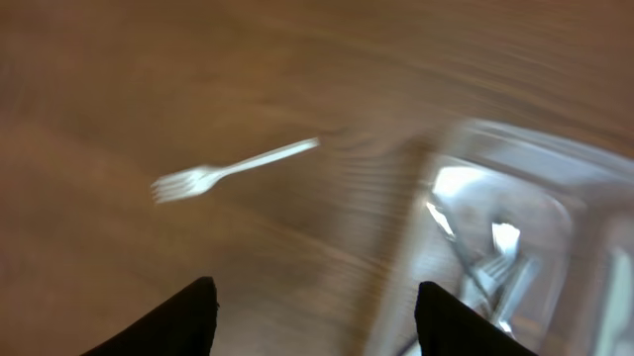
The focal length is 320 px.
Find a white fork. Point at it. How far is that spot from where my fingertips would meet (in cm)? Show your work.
Where the fingertips would meet: pixel (314, 292), depth ≈ 9.5 cm
White fork: pixel (183, 184), depth ≈ 35.1 cm
Forward = object depth - fingertip depth = 35.1 - 9.5 = 25.6 cm
Right of the fingertips ≈ -14.6 cm
Down from the fingertips ≈ -2.8 cm
Total distance = √(forward² + right² + down²) = √(25.6² + (-14.6)² + (-2.8)²) = 29.6 cm
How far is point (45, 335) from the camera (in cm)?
35.0
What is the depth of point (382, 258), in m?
0.334
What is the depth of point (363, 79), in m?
0.347
